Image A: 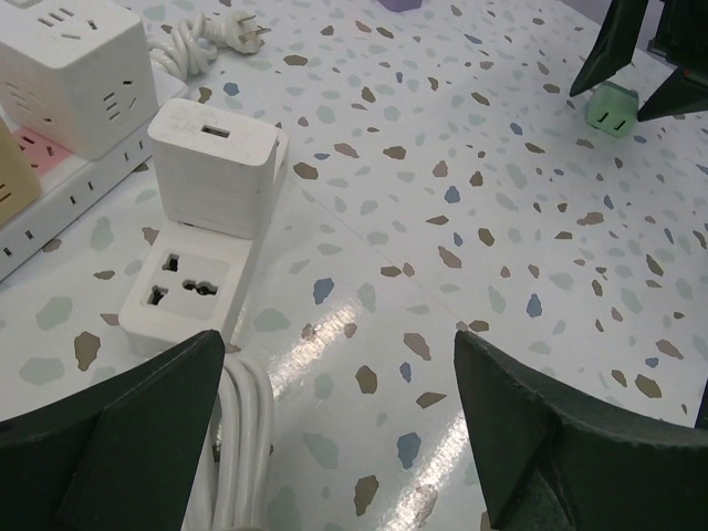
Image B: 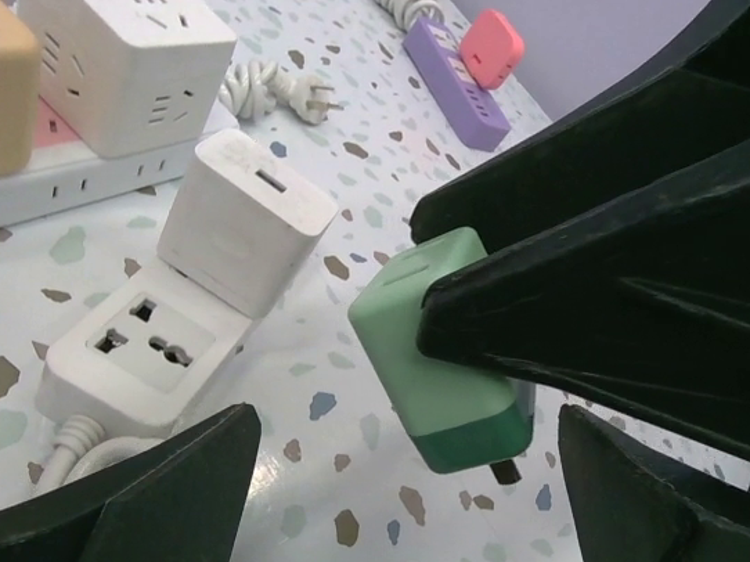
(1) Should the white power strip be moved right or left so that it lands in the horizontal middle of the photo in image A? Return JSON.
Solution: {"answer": "right"}
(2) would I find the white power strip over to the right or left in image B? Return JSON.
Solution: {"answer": "left"}
